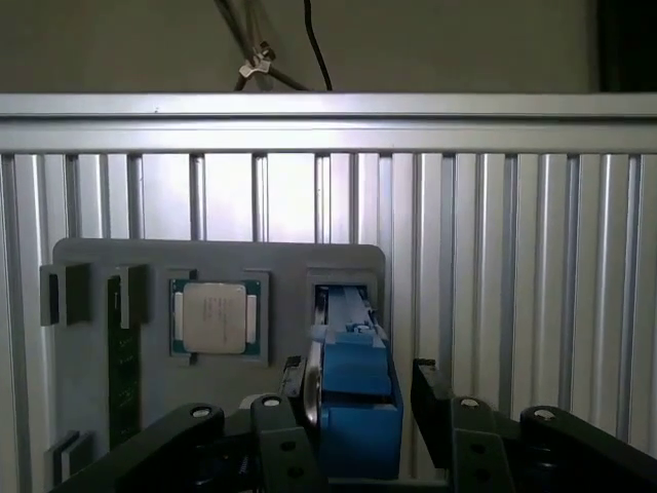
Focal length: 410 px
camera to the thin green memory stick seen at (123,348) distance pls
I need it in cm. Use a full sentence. The scene depth at the thin green memory stick seen at (123,348) is 23.3 cm.
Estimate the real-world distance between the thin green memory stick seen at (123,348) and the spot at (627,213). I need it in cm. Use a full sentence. The distance from the thin green memory stick seen at (123,348) to the spot at (627,213) is 32.3 cm.
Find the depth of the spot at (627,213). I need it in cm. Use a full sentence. The distance between the lens and the spot at (627,213) is 26.0 cm.
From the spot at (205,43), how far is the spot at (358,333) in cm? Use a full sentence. The Euclidean distance from the spot at (205,43) to the spot at (358,333) measures 108.8 cm.
